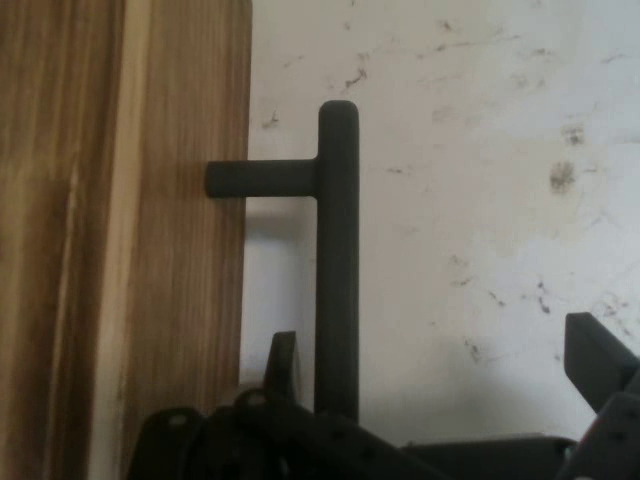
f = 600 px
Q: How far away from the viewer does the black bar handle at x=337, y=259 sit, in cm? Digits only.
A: 20.5
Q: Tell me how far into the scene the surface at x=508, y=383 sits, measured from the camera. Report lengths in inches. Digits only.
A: 10.0
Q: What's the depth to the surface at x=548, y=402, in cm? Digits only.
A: 25.1
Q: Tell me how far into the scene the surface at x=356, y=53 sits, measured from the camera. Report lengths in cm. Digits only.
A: 29.4
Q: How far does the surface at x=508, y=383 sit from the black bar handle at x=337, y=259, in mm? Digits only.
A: 103
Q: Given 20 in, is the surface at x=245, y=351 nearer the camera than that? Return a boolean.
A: True
